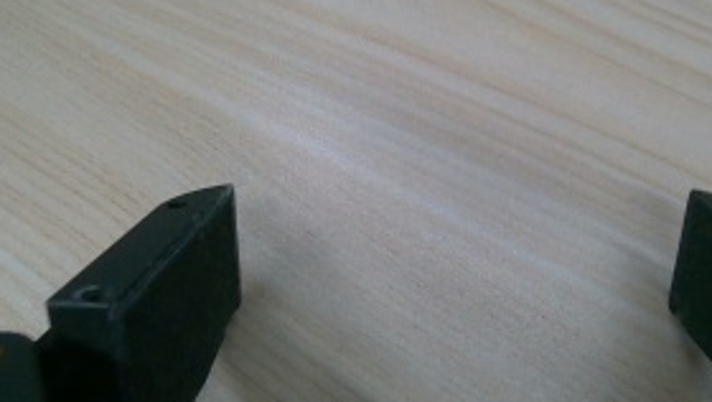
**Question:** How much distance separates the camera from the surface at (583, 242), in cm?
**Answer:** 10.6 centimeters.

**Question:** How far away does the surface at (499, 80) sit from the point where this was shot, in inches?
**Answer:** 4.9 inches.

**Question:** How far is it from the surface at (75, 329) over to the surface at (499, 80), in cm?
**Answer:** 9.9 centimeters.

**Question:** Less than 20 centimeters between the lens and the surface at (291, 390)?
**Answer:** Yes.

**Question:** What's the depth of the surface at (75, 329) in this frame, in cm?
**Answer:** 6.0 centimeters.

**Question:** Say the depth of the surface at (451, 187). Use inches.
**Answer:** 4.5 inches.

